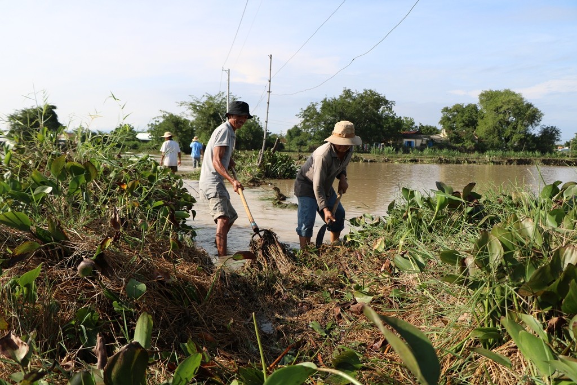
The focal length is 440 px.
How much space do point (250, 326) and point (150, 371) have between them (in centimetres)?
119

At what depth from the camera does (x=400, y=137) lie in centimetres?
6206

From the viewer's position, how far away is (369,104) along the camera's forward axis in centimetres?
6109

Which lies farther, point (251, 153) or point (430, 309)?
point (251, 153)

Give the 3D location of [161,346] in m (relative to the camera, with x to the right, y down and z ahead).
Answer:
(-0.71, 0.86, 2.48)

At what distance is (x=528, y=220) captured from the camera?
2617mm

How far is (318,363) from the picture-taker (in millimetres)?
2607

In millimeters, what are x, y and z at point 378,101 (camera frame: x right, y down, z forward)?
(12566, -12605, 61344)

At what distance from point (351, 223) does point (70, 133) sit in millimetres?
2977

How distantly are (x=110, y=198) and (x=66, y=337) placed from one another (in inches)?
65.4

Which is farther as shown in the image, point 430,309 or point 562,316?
point 430,309

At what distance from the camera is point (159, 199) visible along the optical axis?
4.33m

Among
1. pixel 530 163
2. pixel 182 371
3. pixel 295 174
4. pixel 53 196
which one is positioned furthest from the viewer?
pixel 530 163

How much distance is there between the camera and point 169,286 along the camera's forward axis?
2.86 metres

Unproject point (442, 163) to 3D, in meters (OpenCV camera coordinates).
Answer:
(12.83, -2.44, 36.75)

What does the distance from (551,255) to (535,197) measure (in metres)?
1.40

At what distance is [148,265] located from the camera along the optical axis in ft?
9.42

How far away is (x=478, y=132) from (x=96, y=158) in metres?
65.3

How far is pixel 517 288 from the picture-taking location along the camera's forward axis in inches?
92.7

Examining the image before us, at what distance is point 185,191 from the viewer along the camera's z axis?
5277 millimetres

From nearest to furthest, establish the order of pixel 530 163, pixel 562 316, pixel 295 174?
pixel 562 316 < pixel 295 174 < pixel 530 163

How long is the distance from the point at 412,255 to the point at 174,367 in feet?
6.02

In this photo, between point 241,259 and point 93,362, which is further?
point 241,259
